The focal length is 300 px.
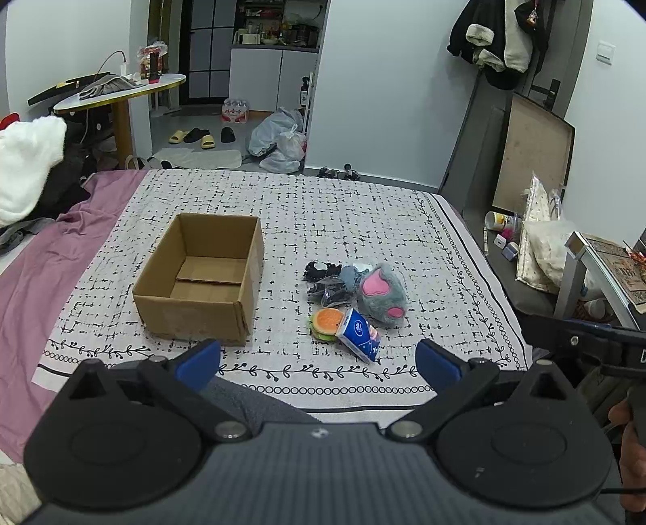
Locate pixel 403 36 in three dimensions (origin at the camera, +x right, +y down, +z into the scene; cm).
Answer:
(45.6, -126.0, 121.6)

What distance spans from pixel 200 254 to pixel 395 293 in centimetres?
36.0

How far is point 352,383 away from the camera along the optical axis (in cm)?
40.3

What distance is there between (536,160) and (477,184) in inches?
10.71

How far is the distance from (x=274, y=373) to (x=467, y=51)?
5.564 feet

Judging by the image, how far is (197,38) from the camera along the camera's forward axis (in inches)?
93.21

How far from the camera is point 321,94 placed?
1.48 metres

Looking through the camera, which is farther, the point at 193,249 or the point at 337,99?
the point at 337,99

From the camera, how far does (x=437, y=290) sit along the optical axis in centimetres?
58.1

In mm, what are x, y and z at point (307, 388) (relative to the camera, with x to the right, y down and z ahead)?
(-15, 164, 392)

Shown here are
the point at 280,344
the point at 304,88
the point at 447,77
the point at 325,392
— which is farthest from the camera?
the point at 304,88

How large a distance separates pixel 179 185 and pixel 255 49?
2280mm

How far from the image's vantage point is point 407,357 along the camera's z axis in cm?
45.1

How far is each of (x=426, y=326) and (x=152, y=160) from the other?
4.525 feet

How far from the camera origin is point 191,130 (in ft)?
6.83

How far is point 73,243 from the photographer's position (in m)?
0.53

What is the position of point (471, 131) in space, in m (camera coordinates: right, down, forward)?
(0.906, -0.817, 1.480)

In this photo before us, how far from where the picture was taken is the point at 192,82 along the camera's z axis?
2746mm

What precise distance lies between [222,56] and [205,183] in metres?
2.85

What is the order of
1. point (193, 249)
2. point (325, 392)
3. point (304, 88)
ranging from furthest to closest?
1. point (304, 88)
2. point (193, 249)
3. point (325, 392)

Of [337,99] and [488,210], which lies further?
[337,99]

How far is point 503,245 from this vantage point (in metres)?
0.80

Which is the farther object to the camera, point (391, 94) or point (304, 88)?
point (304, 88)
